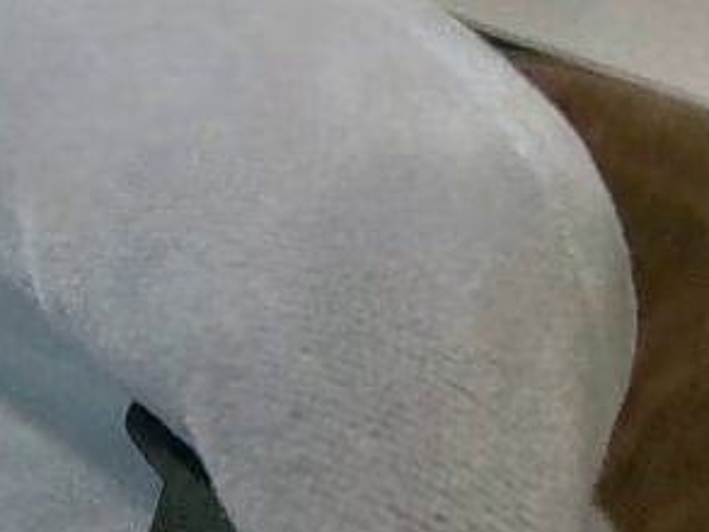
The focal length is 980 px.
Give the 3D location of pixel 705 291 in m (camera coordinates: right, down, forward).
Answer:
(0.157, 0.012, 0.456)

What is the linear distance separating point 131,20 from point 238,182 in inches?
1.03

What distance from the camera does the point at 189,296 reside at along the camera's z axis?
0.067 meters

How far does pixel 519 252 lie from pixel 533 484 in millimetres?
15

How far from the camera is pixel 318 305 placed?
0.062m

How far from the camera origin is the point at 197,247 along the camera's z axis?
0.067 metres

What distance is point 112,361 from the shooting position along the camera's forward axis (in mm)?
74

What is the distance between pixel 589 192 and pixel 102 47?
0.142 ft

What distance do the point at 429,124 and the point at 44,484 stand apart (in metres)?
0.067

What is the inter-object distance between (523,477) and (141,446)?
29 mm

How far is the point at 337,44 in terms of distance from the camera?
0.242ft

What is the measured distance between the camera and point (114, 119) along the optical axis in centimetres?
7.9

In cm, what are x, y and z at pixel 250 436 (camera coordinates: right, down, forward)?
(-0.7, 1.1, 6.2)

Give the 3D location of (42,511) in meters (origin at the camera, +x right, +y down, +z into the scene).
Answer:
(-0.036, 0.028, 0.108)

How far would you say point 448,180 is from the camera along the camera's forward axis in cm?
6.5

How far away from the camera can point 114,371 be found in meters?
0.076

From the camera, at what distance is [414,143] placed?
0.066m
